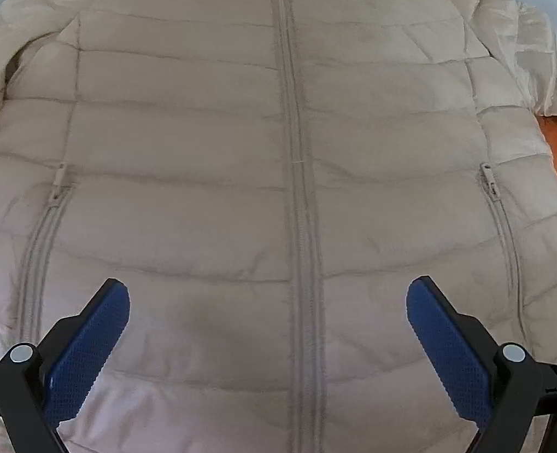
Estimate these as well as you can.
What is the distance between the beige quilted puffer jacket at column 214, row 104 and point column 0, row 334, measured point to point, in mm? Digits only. 183
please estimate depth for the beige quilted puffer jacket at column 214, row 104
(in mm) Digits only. 191
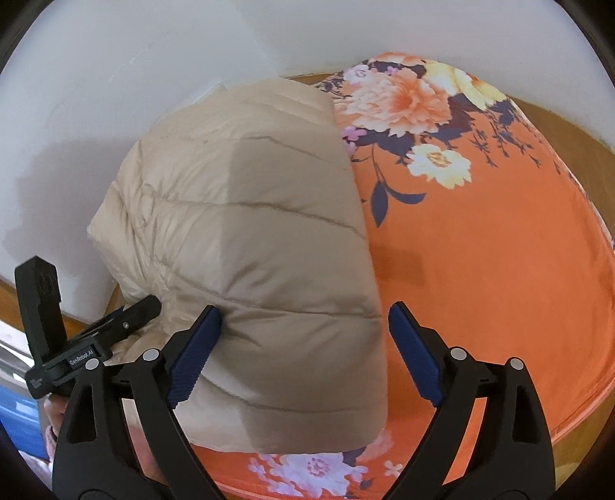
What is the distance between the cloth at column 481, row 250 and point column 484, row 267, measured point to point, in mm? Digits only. 15
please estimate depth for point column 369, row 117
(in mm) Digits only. 253
